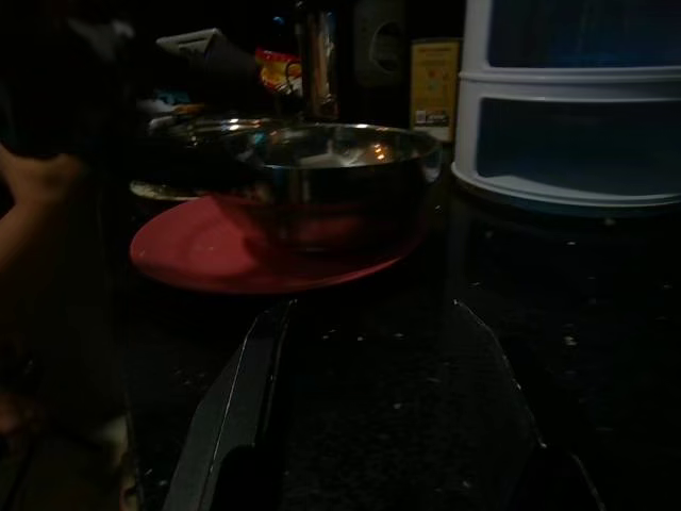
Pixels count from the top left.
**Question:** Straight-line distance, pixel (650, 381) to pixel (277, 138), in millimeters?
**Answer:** Approx. 298 mm

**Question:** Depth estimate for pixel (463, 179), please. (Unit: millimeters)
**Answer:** Approx. 439 mm

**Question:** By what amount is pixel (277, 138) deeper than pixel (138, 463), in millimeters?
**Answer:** Approx. 207 mm

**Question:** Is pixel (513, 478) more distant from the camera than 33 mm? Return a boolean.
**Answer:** True

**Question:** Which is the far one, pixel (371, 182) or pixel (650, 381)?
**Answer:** Pixel (371, 182)

